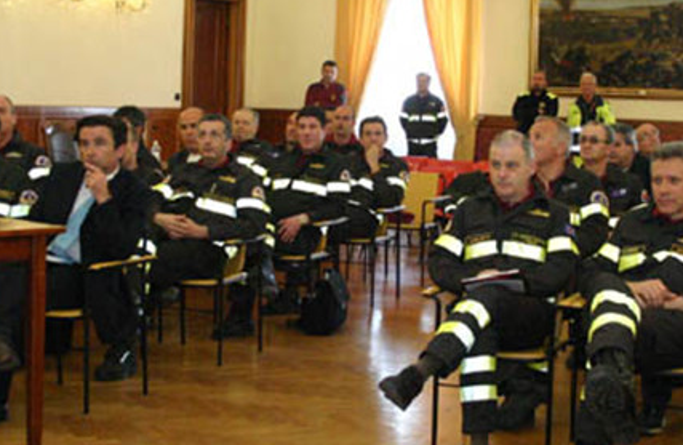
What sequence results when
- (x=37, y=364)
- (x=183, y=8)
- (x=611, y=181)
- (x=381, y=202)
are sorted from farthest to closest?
(x=183, y=8), (x=381, y=202), (x=611, y=181), (x=37, y=364)

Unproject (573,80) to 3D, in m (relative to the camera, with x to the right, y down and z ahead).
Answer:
(2.87, -1.75, 14.73)

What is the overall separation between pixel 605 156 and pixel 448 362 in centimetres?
252

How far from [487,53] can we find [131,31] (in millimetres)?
4683

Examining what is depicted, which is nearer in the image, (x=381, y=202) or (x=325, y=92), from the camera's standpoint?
(x=381, y=202)

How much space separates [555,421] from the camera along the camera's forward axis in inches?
217

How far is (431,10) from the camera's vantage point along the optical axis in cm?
1511

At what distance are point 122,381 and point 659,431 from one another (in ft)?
8.57

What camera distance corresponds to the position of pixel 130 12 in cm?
1279

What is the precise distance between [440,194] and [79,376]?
15.1 ft

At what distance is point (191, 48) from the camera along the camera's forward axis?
14.0 metres

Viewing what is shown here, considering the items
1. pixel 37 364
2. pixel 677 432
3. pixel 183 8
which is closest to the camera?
pixel 37 364

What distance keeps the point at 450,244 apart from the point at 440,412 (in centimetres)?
100

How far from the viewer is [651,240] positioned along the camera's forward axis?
490cm

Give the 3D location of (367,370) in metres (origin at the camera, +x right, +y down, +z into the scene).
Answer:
(0.14, 0.78, 6.36)

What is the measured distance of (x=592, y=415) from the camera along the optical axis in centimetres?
424

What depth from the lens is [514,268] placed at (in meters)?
4.88

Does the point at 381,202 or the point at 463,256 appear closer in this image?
the point at 463,256

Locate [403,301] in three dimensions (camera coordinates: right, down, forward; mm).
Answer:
(443, 561, 8506)

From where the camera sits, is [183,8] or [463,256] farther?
[183,8]

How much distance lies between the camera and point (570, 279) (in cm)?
488

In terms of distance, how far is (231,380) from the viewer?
6.10m

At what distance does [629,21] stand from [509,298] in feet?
34.5
